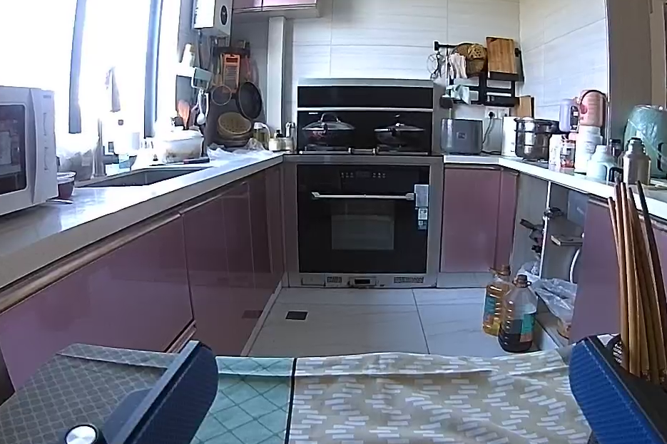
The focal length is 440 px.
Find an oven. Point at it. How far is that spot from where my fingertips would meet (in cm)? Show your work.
Where the fingertips would meet: at (392, 332), depth ≈ 13.1 cm
Oven: at (367, 216), depth ≈ 250.2 cm
Forward = object depth - fingertip depth = 250.2 - 13.1 = 237.1 cm
Right of the fingertips ≈ -14.7 cm
Down from the fingertips ≈ -4.6 cm
Distance = sqrt(forward^2 + right^2 + down^2) = sqrt(237.1^2 + (-14.7)^2 + (-4.6)^2) = 237.6 cm
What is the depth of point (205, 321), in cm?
123.7
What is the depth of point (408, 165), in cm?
245.3
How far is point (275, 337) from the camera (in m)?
1.929
